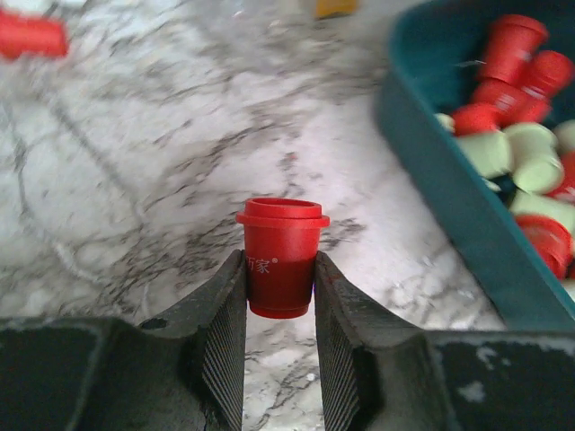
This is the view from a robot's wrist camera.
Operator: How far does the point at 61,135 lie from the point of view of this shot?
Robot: 23.8 cm.
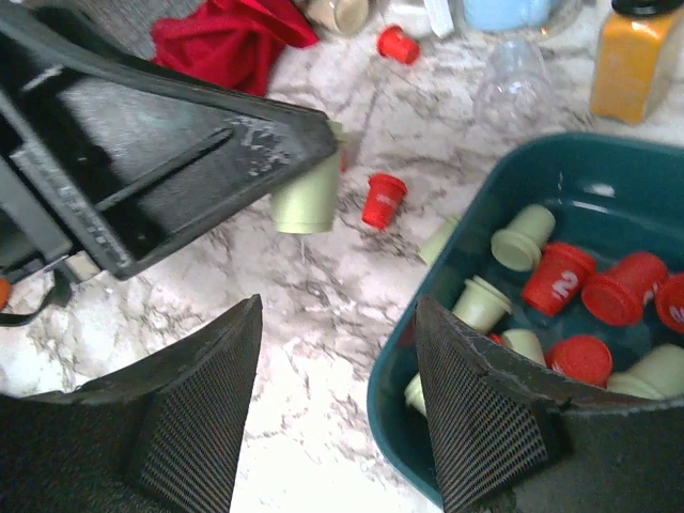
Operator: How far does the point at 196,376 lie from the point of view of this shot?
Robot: 8.3 cm.
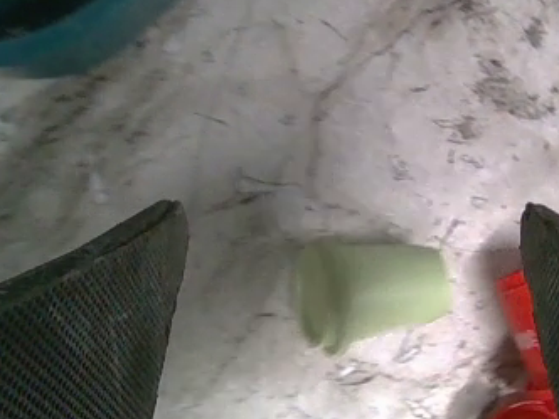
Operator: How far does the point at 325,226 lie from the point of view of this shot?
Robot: 22.9 cm.
